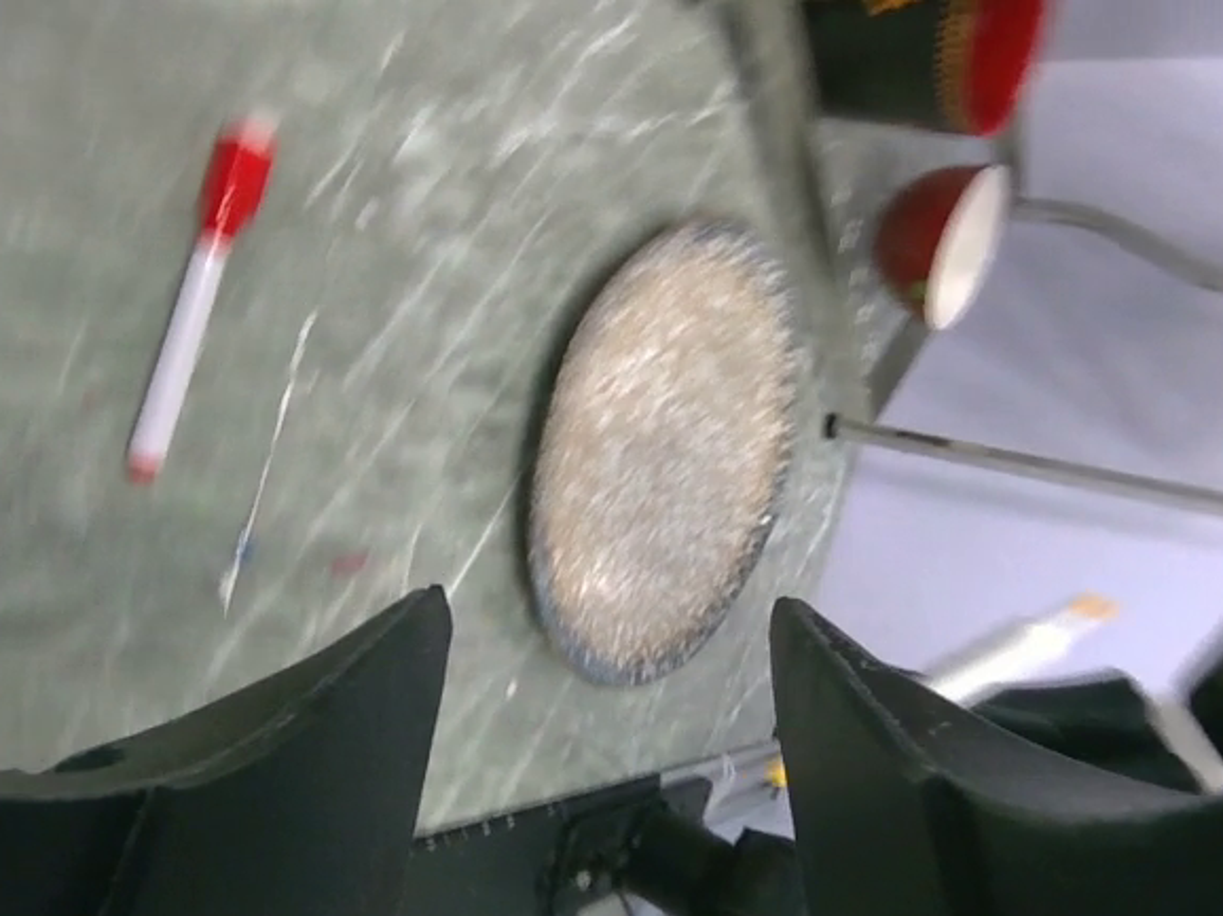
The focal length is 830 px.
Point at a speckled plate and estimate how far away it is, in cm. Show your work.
Pixel: (667, 432)
Endpoints: (611, 681), (717, 223)
Apparent size = √((717 − 611)² + (681 − 223)²) = 470 px
True size ≈ 26.2 cm
Depth = focal length × true size / apparent size = 830 × 26.2 / 470 = 46.3 cm
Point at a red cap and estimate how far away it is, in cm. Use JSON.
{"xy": [244, 157], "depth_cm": 23.8}
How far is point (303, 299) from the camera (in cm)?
27.9
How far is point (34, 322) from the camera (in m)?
0.217
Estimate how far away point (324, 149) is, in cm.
27.1
